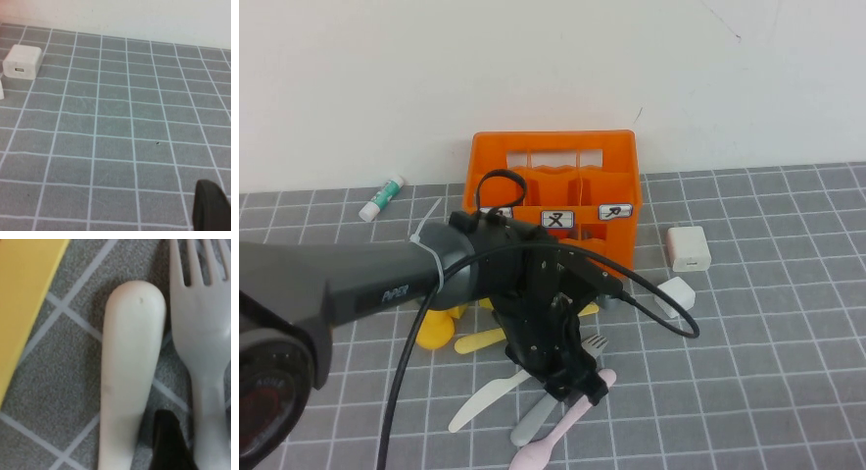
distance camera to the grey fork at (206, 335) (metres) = 0.11
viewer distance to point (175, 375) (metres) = 0.12
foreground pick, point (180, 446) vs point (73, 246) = point (180, 446)
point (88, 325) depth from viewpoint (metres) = 0.11
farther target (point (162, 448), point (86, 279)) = point (86, 279)
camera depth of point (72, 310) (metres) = 0.11
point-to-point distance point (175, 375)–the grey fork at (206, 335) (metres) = 0.02
